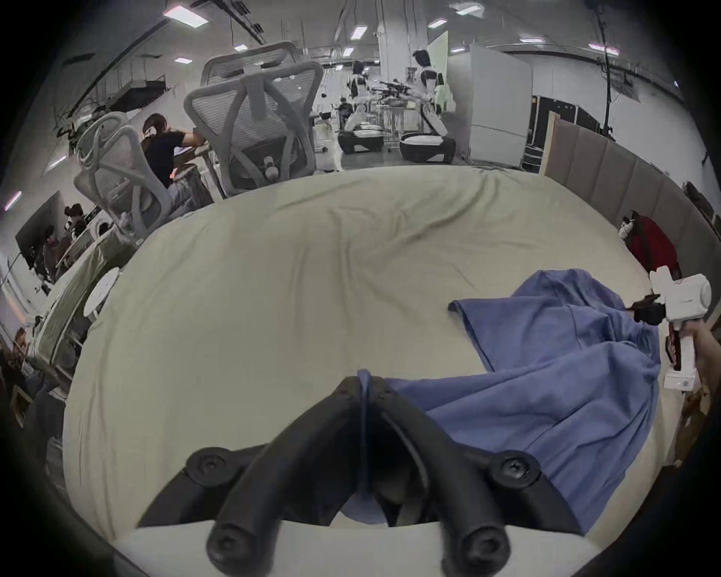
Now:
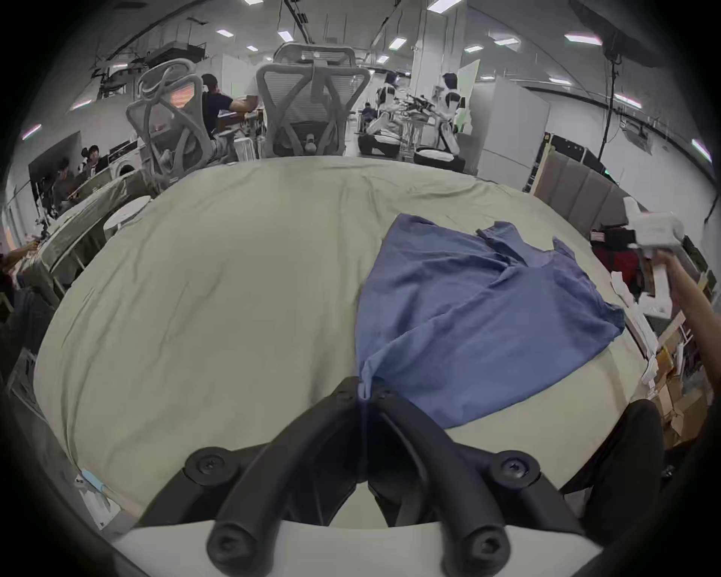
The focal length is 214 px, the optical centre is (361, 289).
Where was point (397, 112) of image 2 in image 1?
[373, 102]
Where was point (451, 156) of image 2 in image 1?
[439, 138]
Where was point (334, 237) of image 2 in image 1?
[277, 386]
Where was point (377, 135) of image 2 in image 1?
[357, 131]
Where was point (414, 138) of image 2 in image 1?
[397, 126]
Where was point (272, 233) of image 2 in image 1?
[203, 377]
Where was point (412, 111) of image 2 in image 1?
[389, 98]
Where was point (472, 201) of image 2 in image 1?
[485, 219]
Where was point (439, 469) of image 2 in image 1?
on the gripper
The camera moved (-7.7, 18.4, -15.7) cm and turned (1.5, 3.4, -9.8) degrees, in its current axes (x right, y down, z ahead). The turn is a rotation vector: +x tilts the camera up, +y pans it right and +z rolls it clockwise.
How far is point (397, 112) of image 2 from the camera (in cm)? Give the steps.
Same point in image 1: (373, 102)
Lens distortion: too large to triangulate
Depth by eye ≈ 261.9 cm
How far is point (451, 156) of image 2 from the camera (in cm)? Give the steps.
Same point in image 1: (439, 138)
Lens distortion: too large to triangulate
Depth by eye ≈ 238.4 cm
